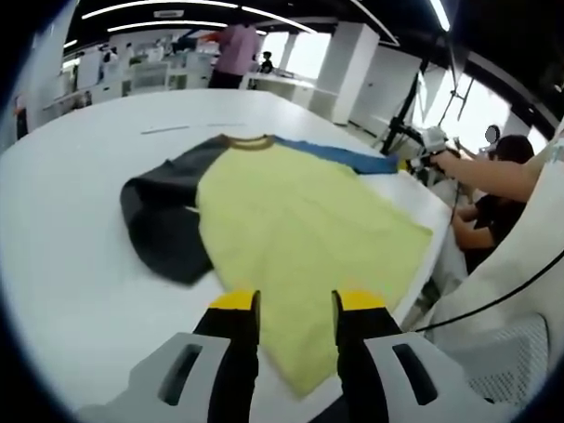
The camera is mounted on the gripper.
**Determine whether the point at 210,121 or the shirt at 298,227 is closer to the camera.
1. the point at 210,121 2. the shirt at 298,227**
2

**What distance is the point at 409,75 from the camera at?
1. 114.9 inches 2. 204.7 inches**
1

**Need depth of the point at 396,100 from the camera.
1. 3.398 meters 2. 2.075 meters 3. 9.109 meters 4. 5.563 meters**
1

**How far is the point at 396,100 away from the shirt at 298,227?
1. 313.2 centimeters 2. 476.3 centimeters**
2

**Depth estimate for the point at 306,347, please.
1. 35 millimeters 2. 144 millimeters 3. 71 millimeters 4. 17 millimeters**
2

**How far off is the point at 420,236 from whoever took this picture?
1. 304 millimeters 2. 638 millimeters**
1

